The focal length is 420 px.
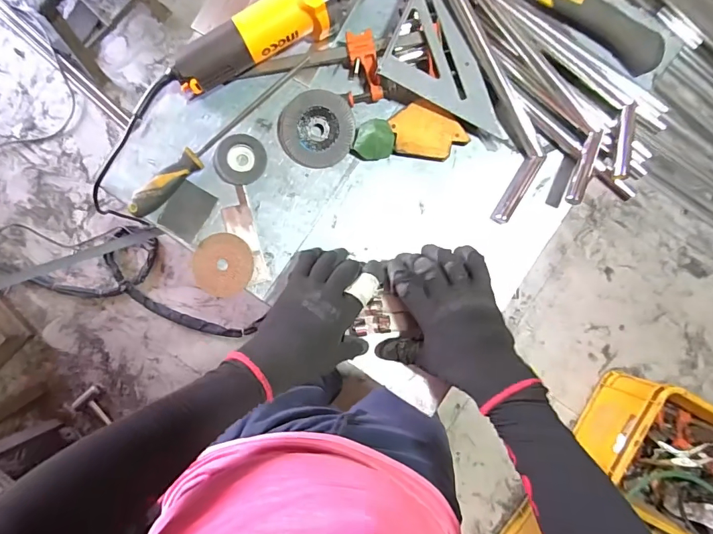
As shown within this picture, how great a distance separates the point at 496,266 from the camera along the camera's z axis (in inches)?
22.30

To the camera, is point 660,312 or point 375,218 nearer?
point 375,218

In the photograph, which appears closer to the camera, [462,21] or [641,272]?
[462,21]

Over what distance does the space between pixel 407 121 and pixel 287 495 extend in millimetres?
452

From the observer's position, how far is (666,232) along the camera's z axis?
153.7 cm

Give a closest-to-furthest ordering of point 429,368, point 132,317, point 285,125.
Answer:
point 429,368, point 285,125, point 132,317

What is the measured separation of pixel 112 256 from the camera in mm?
1375

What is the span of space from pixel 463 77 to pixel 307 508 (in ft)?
1.69

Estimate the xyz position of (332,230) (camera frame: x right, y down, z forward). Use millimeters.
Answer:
(-36, -48, 557)

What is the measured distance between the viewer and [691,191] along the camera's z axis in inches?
59.72

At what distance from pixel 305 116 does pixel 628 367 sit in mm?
1484

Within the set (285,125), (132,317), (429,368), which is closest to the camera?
(429,368)

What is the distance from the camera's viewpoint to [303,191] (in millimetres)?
557

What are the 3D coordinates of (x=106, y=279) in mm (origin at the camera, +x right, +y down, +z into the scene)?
(-900, 46, 1420)

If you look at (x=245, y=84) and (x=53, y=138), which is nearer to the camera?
(x=245, y=84)

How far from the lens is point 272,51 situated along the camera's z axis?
52.8cm

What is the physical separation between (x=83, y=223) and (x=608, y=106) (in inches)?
60.89

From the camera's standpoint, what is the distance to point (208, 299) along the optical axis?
4.639 ft

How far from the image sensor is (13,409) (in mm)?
1362

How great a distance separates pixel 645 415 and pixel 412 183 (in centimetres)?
113.9

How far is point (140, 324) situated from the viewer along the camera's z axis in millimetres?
1411

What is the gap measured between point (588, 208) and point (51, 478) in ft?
5.37

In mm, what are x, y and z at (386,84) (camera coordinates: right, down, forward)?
(35, -235, 547)
